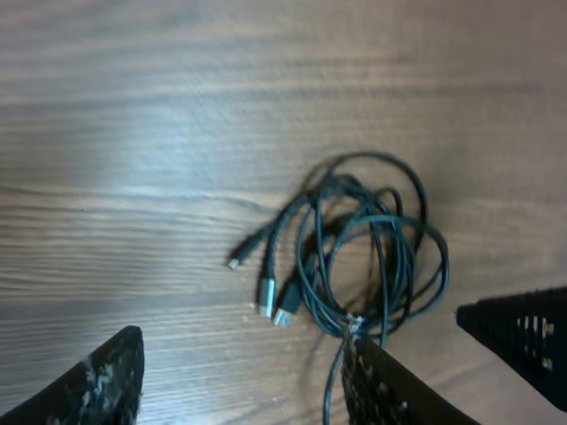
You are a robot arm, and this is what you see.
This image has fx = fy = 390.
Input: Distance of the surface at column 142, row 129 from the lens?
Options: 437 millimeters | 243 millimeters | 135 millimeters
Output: 243 millimeters
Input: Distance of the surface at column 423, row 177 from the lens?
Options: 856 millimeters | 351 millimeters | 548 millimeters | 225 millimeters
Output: 351 millimeters
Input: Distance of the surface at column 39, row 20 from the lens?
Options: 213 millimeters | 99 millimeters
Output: 213 millimeters
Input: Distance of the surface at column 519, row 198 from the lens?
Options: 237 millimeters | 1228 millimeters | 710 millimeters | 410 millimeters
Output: 410 millimeters
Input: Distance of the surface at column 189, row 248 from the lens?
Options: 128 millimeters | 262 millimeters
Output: 262 millimeters
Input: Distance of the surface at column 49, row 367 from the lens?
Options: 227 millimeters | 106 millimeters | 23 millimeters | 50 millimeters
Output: 227 millimeters
